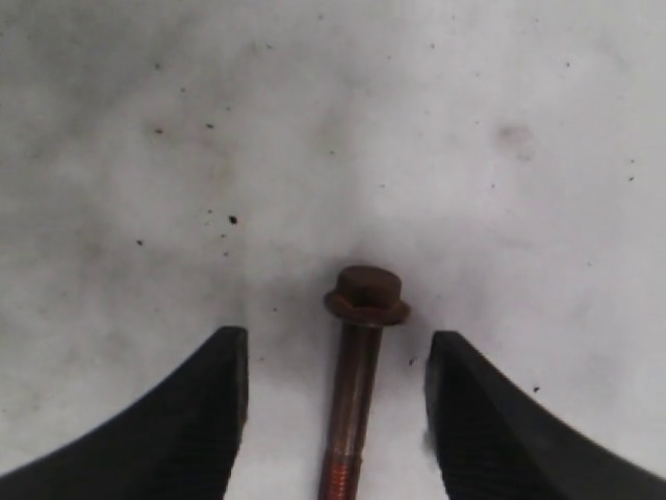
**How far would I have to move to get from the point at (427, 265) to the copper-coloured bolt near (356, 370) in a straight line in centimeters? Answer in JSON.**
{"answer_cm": 3.1}

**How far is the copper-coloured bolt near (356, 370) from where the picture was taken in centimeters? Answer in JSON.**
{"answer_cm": 12.3}

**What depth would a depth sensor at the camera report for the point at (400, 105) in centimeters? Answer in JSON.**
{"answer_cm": 12.1}

